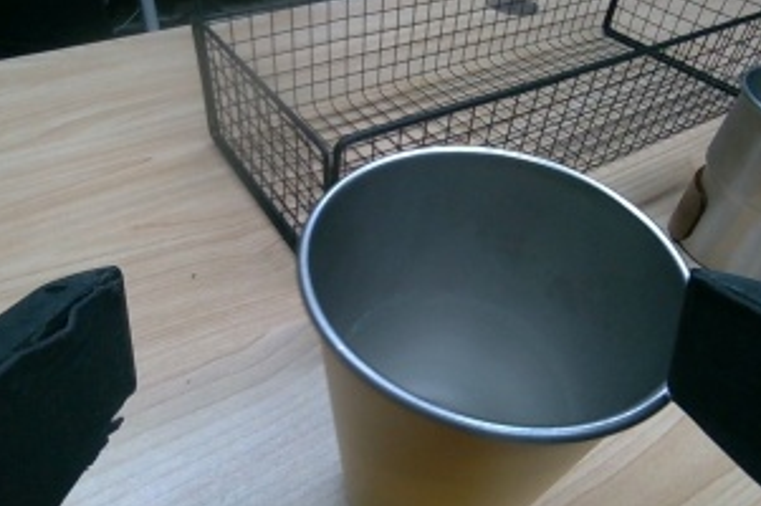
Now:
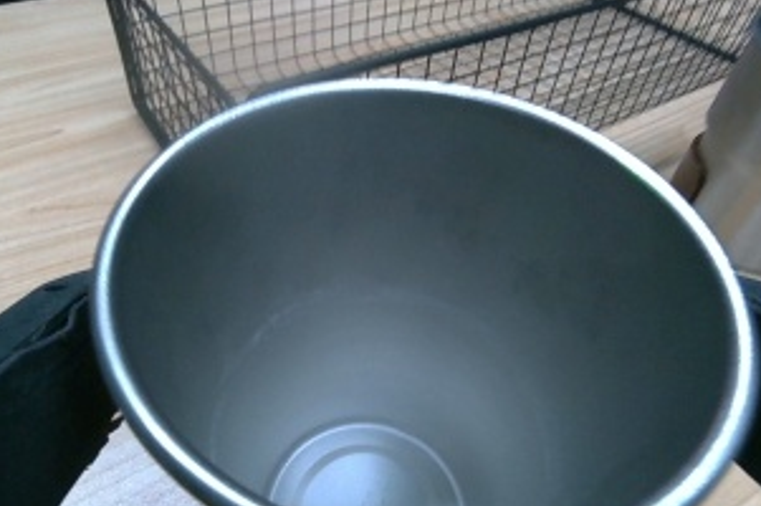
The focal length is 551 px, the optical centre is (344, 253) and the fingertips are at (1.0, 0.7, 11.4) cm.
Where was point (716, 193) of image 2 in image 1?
[715, 218]
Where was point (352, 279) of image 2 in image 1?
[427, 286]
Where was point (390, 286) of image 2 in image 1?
[455, 292]
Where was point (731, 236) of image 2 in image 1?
[729, 254]
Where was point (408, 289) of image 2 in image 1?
[468, 294]
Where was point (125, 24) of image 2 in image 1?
[209, 68]
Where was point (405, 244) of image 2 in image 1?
[468, 261]
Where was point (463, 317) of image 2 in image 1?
[510, 315]
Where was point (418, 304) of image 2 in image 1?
[475, 306]
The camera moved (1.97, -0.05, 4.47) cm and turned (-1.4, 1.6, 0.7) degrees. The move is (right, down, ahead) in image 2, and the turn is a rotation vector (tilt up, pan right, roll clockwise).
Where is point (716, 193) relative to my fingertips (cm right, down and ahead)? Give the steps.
Same point in image 1: (715, 218)
Lens distortion: small, but there's too little parallax to triangulate reliably
Depth by eye ≈ 22.5 cm
Right of the camera ≈ 15.4 cm
Down from the camera ≈ -2.5 cm
Offset = (right, down, depth) - fingertips = (15.4, -2.5, 22.5) - (1.0, 0.7, 11.4) = (14.4, -3.2, 11.1) cm
Between the fingers? no
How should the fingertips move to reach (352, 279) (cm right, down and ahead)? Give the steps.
Same point in image 1: (427, 286)
Lens distortion: small
Without the rotation = (427, 286) rotated by (1.4, -1.6, -0.7) degrees = (412, 271)
Disparity in x = 412 - 352 = 60 px
Pixels from centre = 412 - 344 = 68 px
Depth = (focal length · move right - pixels from centre · move ahead) / disparity = (551 · 1.97 - 68 · 4.47) / 60 = (1085.47 - 303.96) / 60 = 781.51 / 60 = 13.0 cm
Right of the camera = (x - centre x) · depth / focal length = (352 - 344) · 13.0 / 551 = 0.2 cm
Down from the camera = (y - centre y) · depth / focal length = (279 - 253) · 13.0 / 551 = 0.6 cm
Offset = (right, down, depth) - fingertips = (0.2, 0.6, 13.0) - (1.0, 0.7, 11.4) = (-0.8, -0.1, 1.6) cm
Between the fingers? no
